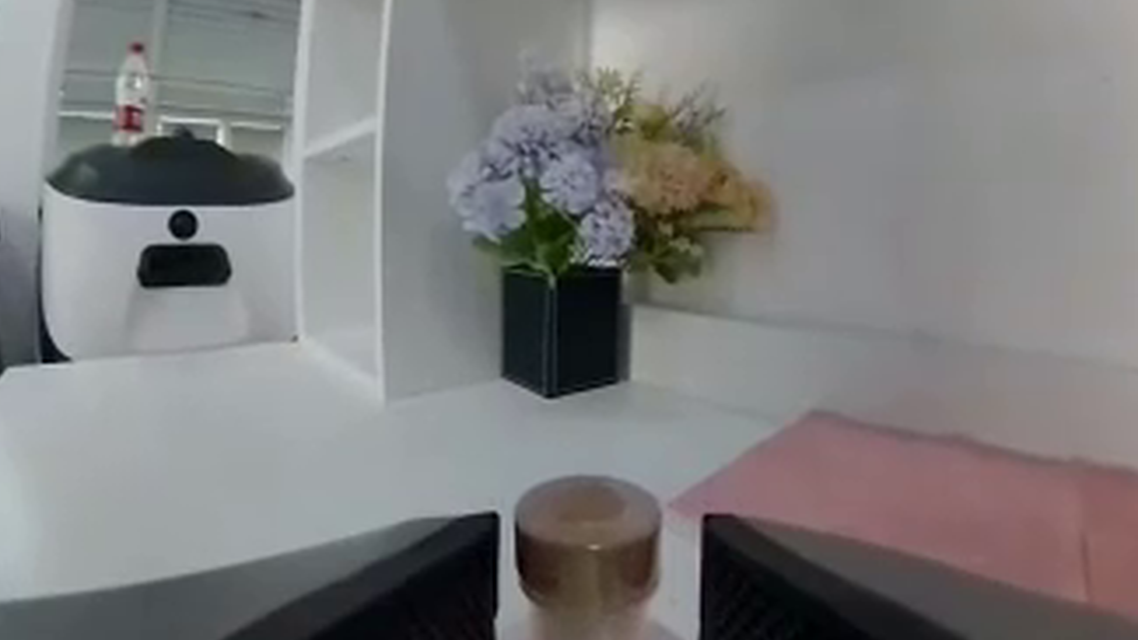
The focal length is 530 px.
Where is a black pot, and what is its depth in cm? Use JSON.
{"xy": [558, 326], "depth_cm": 45.9}
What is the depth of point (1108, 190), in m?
0.27
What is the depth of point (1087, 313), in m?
0.28
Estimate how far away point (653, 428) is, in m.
0.40
